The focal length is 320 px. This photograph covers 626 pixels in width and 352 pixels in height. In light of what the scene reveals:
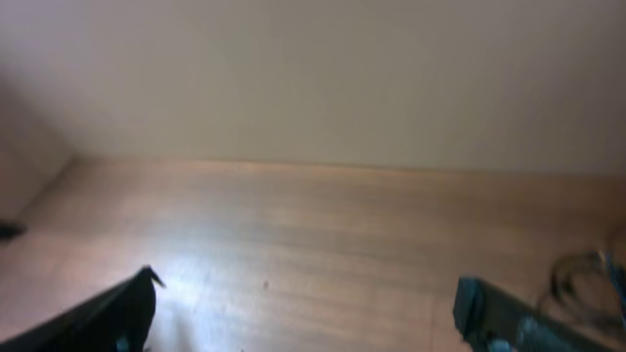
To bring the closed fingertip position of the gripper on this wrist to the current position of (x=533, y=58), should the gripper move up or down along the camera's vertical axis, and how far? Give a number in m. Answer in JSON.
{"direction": "up", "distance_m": 0.218}

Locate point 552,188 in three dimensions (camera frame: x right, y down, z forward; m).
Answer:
(0.495, 0.026, 0.642)

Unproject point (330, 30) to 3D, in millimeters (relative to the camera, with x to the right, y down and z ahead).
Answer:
(34, -243, 532)

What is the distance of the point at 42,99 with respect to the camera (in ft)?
2.793

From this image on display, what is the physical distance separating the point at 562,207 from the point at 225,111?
73.2 centimetres

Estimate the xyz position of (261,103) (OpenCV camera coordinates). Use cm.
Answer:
(-10.5, -15.7, 69.1)

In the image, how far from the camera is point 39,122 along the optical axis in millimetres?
933

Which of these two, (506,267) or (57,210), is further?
(57,210)

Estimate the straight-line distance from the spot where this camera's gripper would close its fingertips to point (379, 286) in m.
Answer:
0.532

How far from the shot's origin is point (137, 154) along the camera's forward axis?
0.958 metres

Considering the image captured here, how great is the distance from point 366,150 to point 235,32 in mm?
368

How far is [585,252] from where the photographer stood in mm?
551

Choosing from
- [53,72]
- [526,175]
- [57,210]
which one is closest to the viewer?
[526,175]

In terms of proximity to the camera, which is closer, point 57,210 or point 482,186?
point 482,186

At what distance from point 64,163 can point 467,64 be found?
116.4cm

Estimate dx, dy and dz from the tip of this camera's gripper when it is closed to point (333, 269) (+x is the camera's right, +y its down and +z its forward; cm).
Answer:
(4.6, 14.9, 52.6)

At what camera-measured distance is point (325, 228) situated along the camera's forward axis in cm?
68.3

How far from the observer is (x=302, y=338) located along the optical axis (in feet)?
1.801

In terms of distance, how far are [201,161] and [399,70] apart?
1.939 feet

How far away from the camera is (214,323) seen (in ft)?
1.948

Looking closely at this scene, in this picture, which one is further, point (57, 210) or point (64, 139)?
point (64, 139)

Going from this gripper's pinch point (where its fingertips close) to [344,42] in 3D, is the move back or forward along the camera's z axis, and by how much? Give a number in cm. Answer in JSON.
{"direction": "forward", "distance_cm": 44.7}

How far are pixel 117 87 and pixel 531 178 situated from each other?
956 millimetres

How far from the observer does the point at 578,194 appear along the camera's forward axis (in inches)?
24.54

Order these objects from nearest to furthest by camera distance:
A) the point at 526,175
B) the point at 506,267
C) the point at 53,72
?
the point at 506,267
the point at 526,175
the point at 53,72

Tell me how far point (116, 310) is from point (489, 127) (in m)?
0.674

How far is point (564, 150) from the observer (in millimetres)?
609
